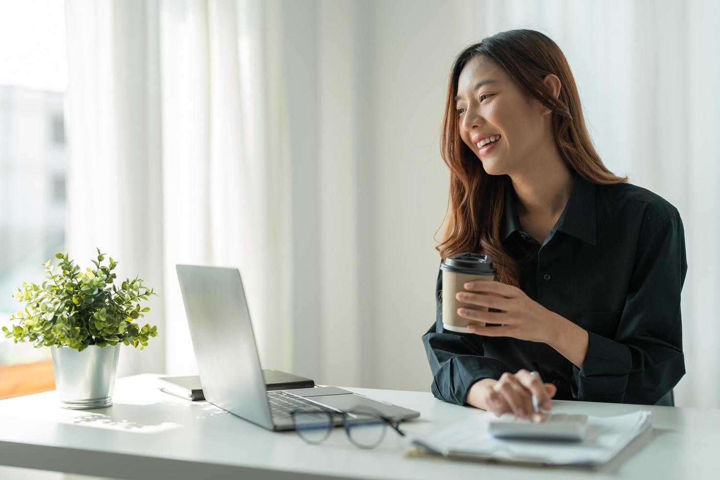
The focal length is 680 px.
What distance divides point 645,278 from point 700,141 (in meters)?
1.24

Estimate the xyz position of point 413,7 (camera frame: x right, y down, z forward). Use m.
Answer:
(0.23, -1.01, 2.95)

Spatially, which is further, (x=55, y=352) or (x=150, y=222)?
(x=150, y=222)

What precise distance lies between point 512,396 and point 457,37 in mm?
2164

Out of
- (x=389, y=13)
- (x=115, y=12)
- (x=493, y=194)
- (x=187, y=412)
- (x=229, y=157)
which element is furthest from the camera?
(x=389, y=13)

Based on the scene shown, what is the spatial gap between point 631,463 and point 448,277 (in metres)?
0.38

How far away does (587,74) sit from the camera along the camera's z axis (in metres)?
2.58

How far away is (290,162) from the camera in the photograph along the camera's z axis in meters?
2.71

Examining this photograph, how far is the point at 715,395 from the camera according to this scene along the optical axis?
2.41 meters

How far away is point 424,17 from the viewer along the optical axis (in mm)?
2924

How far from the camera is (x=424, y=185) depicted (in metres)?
2.93

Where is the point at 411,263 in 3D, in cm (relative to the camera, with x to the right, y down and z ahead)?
(22, 10, 296)

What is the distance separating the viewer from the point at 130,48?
6.99 ft

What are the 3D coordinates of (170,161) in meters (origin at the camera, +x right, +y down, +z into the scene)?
(-0.64, -0.27, 2.30)

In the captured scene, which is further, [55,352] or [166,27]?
[166,27]

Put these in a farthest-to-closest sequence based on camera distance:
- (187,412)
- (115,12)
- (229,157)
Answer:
(229,157), (115,12), (187,412)

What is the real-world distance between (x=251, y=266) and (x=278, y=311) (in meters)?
0.24

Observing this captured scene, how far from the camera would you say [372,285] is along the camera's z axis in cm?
306

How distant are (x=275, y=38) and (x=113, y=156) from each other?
88 cm

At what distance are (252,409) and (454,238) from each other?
0.79 m

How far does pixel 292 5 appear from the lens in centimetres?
279

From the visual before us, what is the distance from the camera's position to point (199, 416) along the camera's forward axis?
1.08 m
